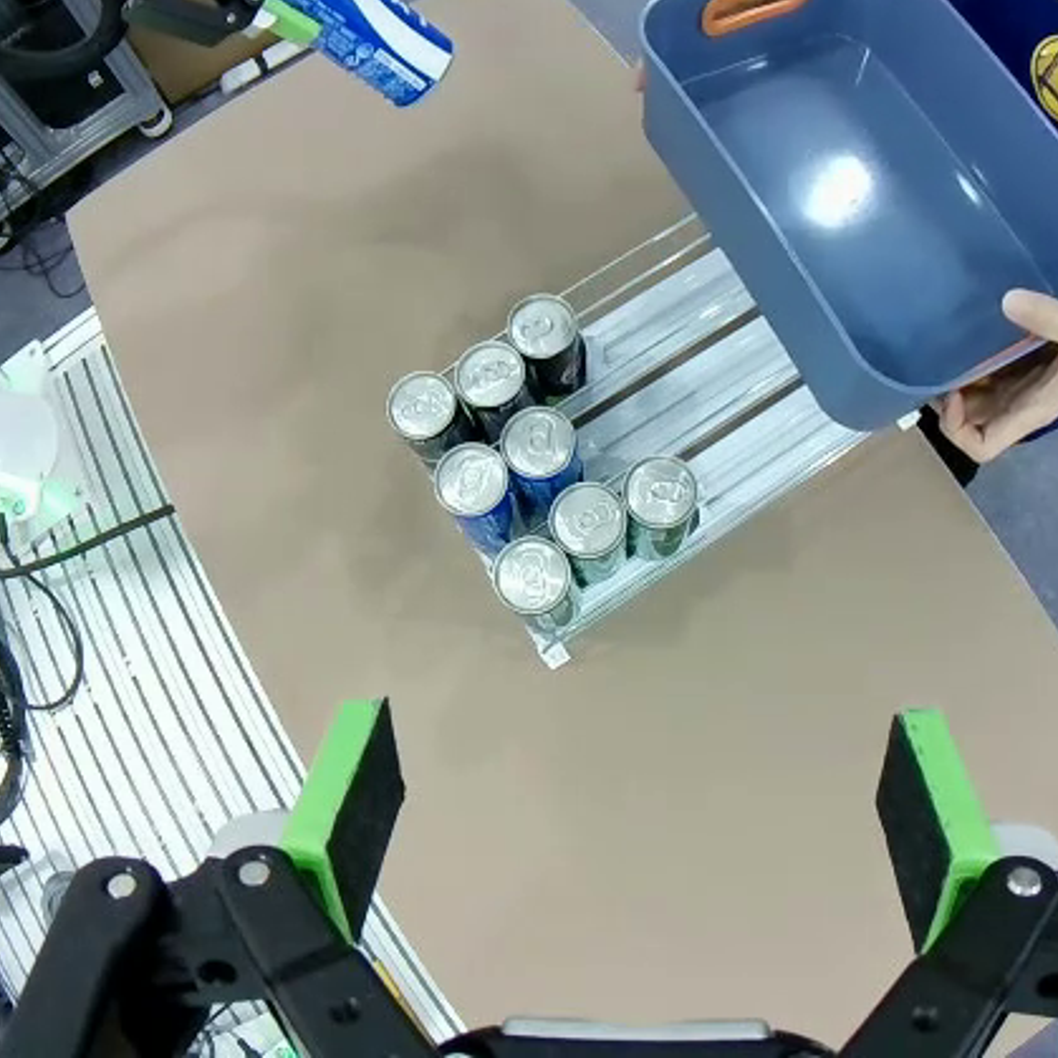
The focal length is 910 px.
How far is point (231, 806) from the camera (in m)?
0.817
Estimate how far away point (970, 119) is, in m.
0.522
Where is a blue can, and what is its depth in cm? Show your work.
Location: (539, 438)
Opposite edges: (527, 411), (557, 496)
Size in the image = sqrt((557 - 527)^2 + (496 - 411)^2) = 90 px
Actual size ≈ 6.3 cm
Depth = focal length * actual size / size in the image = 910 * 6.3 / 90 = 63.7 cm
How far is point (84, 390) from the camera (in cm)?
93.7
